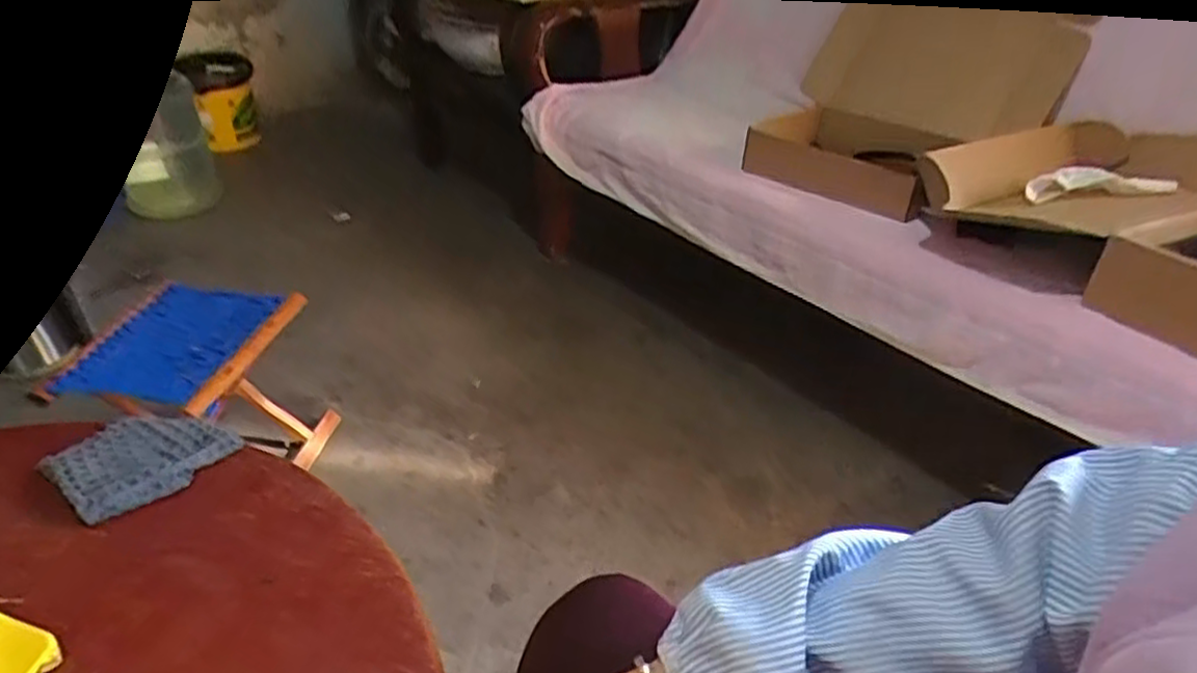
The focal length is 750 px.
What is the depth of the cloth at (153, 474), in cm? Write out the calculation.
Opposite edges: (74, 512), (235, 432)
Actual size ≈ 15.5 cm
Size in pixels = sqrt((235 - 74)^2 + (512 - 432)^2) = 180 px
Distance from the camera = focal length * actual size / size in pixels = 750 * 15.5 / 180 = 64.6 cm
